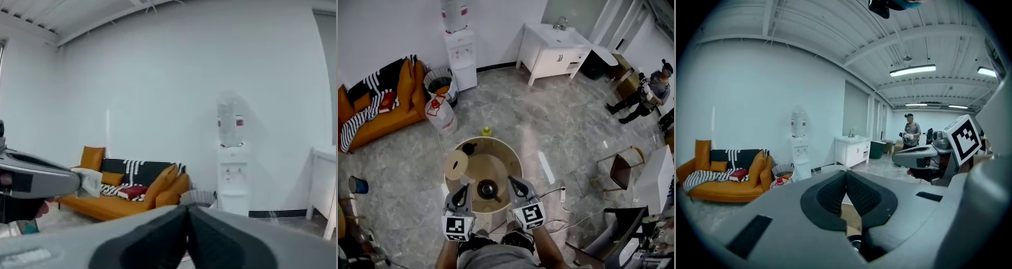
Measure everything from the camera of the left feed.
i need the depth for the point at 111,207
I'd say 140.8cm.
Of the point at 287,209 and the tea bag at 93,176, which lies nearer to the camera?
The tea bag at 93,176.
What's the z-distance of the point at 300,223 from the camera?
Roughly 121.7cm from the viewpoint.
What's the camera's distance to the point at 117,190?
I'd say 164.8cm.
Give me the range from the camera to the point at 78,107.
Roughly 248.4cm from the viewpoint.
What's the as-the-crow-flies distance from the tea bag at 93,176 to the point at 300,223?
About 206.1cm, straight-line.
